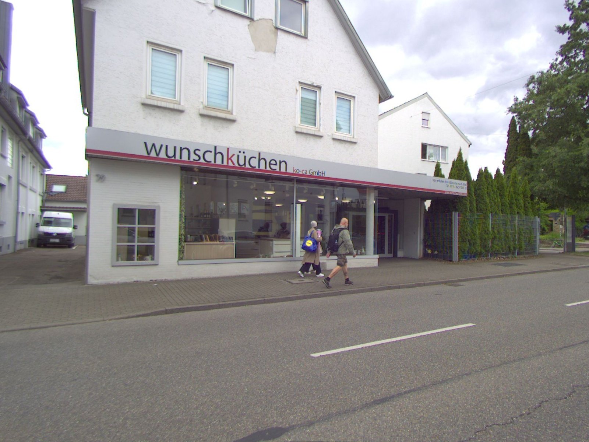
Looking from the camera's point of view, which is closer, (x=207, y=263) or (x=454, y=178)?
(x=207, y=263)

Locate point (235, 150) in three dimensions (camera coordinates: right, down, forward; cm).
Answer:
(-164, -189, 1032)

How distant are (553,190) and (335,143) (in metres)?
16.8

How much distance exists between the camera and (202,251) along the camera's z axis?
10.9 meters

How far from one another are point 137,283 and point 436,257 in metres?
12.5

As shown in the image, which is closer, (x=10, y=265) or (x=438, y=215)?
(x=10, y=265)

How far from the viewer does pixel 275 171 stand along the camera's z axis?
1087cm

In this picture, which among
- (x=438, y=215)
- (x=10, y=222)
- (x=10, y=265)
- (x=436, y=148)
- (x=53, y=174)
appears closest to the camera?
(x=10, y=265)

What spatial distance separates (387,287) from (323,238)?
220 centimetres

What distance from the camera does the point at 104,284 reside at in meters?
8.94

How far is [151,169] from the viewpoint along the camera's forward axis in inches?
383

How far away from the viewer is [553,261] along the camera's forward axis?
15.2 metres

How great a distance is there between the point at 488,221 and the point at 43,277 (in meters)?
17.2

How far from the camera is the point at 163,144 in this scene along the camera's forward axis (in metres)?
9.45

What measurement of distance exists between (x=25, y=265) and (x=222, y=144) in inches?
290

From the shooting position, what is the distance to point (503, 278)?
11.0 meters

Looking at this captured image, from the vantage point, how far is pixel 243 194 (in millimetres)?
16307

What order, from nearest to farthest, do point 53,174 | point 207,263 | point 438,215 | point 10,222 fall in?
point 207,263 → point 438,215 → point 10,222 → point 53,174

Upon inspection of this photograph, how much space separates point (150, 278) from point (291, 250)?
13.5ft

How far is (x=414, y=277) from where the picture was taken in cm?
1054

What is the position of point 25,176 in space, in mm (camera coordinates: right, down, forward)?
(-17321, -2737, 24834)

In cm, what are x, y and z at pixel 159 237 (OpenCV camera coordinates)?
(-353, 43, 985)

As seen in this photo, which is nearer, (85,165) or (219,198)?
(85,165)
